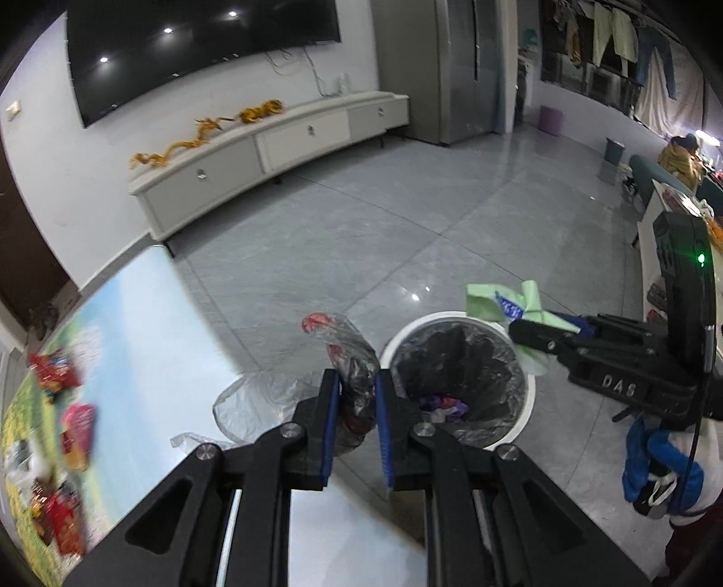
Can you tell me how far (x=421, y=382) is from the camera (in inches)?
18.56

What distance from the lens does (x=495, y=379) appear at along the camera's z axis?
1.360 feet

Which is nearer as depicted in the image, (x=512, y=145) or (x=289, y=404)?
(x=289, y=404)

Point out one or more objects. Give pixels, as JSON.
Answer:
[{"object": "television", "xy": [190, 49]}]

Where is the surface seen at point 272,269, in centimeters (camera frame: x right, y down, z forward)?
(-31.0, -12.7, 96.8)

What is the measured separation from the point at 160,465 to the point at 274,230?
110.8 centimetres

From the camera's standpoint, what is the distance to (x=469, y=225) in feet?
3.432

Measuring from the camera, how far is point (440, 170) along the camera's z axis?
1423 millimetres

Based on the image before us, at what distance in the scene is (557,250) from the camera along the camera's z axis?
92.0cm

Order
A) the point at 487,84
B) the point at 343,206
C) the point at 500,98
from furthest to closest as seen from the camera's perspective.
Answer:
the point at 500,98, the point at 487,84, the point at 343,206

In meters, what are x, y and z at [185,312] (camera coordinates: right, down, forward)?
(-0.173, 0.008, 0.240)

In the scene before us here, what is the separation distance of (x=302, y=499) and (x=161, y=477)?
4.52 inches

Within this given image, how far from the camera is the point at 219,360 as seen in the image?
203 millimetres

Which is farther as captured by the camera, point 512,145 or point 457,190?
point 512,145

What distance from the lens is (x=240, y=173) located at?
3.793 feet

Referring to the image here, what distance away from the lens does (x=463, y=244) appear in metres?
0.966

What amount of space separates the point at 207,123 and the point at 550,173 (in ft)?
7.102

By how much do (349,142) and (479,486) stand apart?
1783 mm
